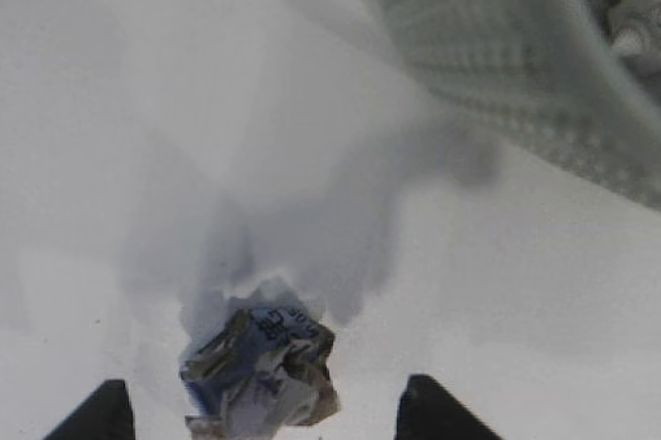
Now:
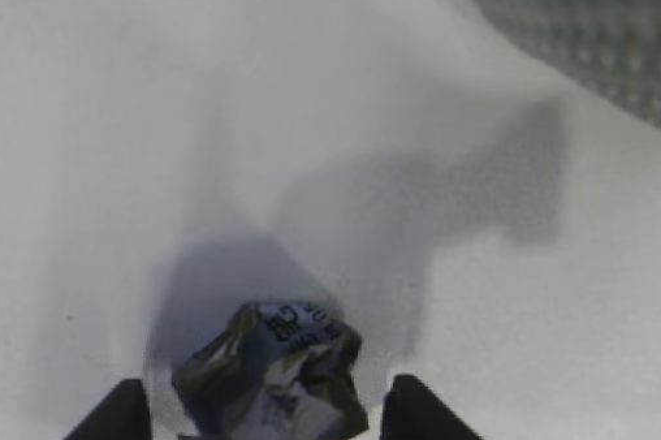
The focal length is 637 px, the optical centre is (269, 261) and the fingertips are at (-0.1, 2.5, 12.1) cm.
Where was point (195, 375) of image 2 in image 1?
[199, 366]
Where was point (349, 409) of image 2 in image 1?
[322, 388]
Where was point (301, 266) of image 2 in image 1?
[286, 280]
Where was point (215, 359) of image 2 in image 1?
[215, 353]
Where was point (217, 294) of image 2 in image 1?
[218, 302]
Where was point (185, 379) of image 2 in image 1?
[190, 370]
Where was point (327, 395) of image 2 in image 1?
[305, 378]
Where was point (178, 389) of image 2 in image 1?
[185, 379]
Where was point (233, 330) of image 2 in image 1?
[230, 329]
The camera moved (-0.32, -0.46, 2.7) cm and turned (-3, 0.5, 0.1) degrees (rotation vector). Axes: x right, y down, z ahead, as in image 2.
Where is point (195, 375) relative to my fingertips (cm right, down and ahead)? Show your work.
Same point in image 1: (199, 366)
Lens distortion: small
Corrected for the turn = (199, 366) rotated by (3, -0.5, -0.1) degrees = (194, 332)
Shift in y = 332 − 375 = -43 px
Pixels from centre = 332 − 261 = 71 px
Depth = (focal length × move down − pixels from centre × move ahead) ÷ shift = (637 × (-0.46) − 71 × 2.7) ÷ (-43) = (-293.02 − 191.7) ÷ (-43) = -484.72 ÷ (-43) = 11.3 cm
Right of the camera = (x − centre x) × depth ÷ focal length = (195 − 269) × 11.3 ÷ 637 = -1.3 cm
Down from the camera = (y − centre y) × depth ÷ focal length = (375 − 261) × 11.3 ÷ 637 = 2.0 cm
Offset = (right, down, depth) − fingertips = (-1.3, 2.0, 11.3) − (-0.1, 2.5, 12.1) = (-1.2, -0.5, -0.8) cm
Is that point where the fingertips would close? yes
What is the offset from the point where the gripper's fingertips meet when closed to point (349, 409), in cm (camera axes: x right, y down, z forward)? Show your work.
Same point in image 1: (322, 388)
Lens distortion: small
Corrected for the turn = (322, 388) rotated by (3, -0.5, -0.1) degrees = (316, 353)
Shift in y = 353 − 409 = -56 px
Pixels from centre = 353 − 261 = 92 px
Depth = (focal length × move down − pixels from centre × move ahead) ÷ shift = (637 × (-0.46) − 92 × 2.7) ÷ (-56) = (-293.02 − 248.4) ÷ (-56) = -541.42 ÷ (-56) = 9.7 cm
Right of the camera = (x − centre x) × depth ÷ focal length = (349 − 269) × 9.7 ÷ 637 = 1.2 cm
Down from the camera = (y − centre y) × depth ÷ focal length = (409 − 261) × 9.7 ÷ 637 = 2.3 cm
Offset = (right, down, depth) − fingertips = (1.2, 2.3, 9.7) − (-0.1, 2.5, 12.1) = (1.3, -0.2, -2.4) cm
Is that point where the fingertips would close? maybe
